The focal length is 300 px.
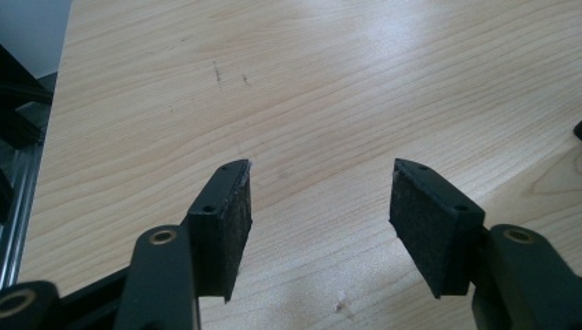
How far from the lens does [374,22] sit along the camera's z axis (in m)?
0.260

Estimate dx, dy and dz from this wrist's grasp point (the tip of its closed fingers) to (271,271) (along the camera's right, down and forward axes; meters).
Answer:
(-0.020, 0.048, 0.041)

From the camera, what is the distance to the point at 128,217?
188 millimetres

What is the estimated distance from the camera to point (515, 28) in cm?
22.7

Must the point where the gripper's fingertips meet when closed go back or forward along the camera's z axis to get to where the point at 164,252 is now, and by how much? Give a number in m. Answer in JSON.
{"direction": "back", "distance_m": 0.050}

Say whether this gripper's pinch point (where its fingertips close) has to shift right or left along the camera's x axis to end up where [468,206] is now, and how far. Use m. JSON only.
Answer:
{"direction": "right", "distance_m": 0.033}

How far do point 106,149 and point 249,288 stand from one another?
0.160m

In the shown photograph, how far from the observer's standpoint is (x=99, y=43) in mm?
319

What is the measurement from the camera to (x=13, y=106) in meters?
1.089

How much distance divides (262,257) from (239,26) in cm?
23.0

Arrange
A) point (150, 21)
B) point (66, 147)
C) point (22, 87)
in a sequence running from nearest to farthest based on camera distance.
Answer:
point (66, 147) → point (150, 21) → point (22, 87)

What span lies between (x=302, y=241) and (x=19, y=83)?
1349mm

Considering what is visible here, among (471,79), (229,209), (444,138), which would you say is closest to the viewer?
(229,209)

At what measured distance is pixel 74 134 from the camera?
0.242 meters

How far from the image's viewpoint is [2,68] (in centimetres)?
99.2

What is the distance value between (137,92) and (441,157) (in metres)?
0.245

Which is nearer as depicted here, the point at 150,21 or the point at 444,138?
the point at 444,138

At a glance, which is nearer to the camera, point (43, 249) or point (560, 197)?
point (560, 197)

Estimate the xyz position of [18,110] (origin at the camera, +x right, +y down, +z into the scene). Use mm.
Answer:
(-1067, -211, 1155)

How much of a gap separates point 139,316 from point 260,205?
13.0 centimetres

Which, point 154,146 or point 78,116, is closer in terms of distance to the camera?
point 154,146

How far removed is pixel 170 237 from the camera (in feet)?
0.224

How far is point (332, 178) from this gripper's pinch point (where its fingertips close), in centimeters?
6.8

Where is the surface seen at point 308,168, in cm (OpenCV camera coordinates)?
(1.0, 0.2, 18.7)

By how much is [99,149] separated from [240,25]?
0.562 ft

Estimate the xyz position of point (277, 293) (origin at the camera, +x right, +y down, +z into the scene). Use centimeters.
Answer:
(-0.7, 6.4, 14.8)

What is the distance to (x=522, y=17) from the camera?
233mm
